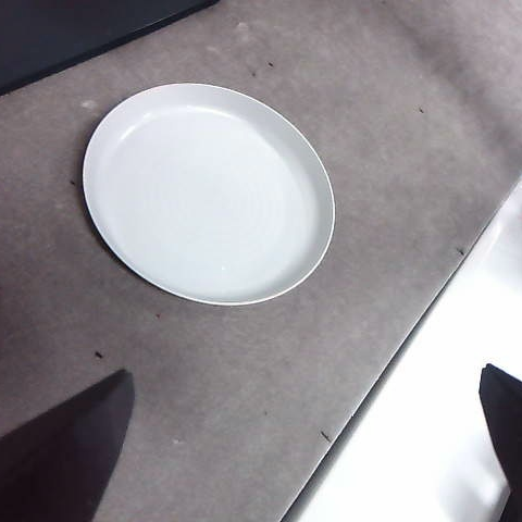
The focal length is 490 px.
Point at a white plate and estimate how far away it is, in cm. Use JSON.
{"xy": [209, 196], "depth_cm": 38.2}
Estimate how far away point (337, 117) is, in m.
0.47
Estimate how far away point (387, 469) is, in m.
0.35
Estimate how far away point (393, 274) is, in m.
0.43
